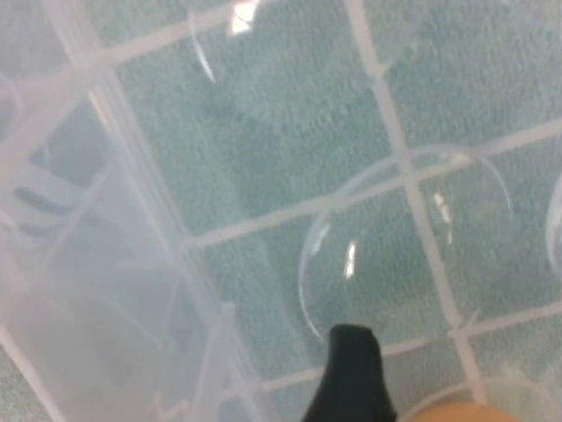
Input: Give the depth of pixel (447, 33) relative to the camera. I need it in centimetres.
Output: Around 11.6 centimeters
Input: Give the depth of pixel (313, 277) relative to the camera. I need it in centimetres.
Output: Around 13.9 centimeters
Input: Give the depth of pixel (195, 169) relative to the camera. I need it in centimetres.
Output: Around 13.0 centimeters
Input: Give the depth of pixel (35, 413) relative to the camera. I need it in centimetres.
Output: Around 16.4 centimeters
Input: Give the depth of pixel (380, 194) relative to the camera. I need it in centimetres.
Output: Around 13.0 centimeters
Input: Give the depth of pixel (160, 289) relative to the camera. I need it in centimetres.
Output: Around 14.5 centimeters
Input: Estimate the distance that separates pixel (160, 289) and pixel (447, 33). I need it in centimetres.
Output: Around 7.6 centimeters
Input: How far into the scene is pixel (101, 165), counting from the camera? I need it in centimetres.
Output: Around 13.4 centimeters
